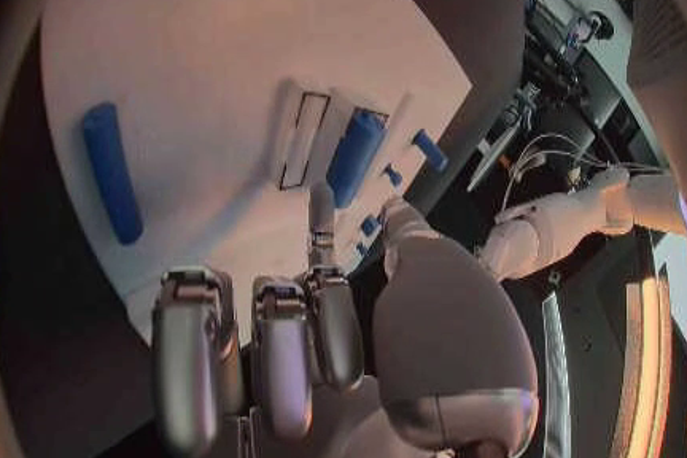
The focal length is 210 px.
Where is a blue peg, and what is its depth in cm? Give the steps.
Position in the image: (357, 156)
Endpoints: (336, 150), (369, 166)
Size in pixels = sqrt((369 - 336)^2 + (166 - 150)^2) = 37 px
Real size ≈ 2.5 cm
Distance from the camera = focal length * real size / size in pixels = 210 * 2.5 / 37 = 14.2 cm
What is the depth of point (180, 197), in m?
0.089
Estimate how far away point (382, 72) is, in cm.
13.4
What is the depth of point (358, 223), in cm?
30.1
